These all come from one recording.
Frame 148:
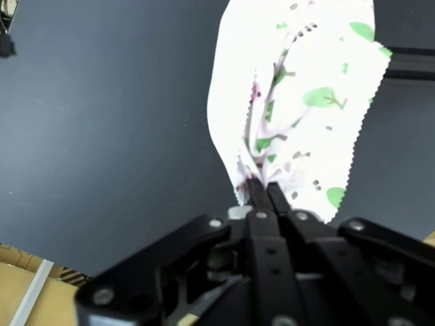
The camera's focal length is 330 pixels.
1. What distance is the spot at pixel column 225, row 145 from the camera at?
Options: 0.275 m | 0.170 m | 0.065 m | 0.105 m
0.170 m
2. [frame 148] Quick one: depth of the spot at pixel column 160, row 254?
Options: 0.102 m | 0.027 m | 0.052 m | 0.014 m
0.102 m
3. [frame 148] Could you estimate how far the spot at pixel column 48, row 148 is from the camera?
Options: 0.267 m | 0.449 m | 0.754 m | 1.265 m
0.449 m
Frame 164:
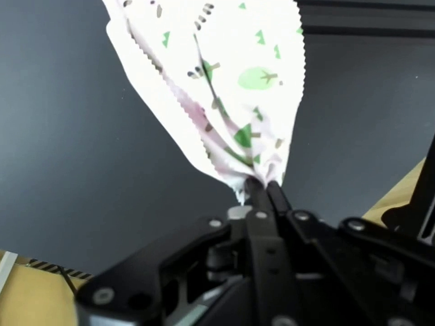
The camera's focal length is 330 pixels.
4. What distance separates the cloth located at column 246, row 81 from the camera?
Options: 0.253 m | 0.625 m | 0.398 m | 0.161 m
0.161 m
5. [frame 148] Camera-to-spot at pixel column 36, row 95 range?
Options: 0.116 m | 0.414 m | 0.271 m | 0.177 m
0.414 m
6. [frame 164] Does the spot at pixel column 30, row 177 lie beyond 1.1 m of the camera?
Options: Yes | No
No
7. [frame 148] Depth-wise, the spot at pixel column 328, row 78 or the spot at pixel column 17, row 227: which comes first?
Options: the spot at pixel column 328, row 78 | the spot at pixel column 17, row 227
the spot at pixel column 328, row 78
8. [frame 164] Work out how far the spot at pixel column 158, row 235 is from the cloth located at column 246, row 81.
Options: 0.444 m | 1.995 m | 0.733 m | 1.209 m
0.444 m
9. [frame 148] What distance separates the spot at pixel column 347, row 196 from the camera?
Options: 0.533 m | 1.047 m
0.533 m
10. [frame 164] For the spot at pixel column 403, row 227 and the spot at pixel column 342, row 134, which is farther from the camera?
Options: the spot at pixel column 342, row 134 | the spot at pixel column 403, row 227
the spot at pixel column 342, row 134
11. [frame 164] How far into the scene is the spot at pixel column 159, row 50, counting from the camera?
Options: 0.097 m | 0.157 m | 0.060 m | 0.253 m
0.157 m
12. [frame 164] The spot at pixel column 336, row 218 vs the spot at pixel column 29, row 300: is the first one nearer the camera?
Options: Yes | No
Yes
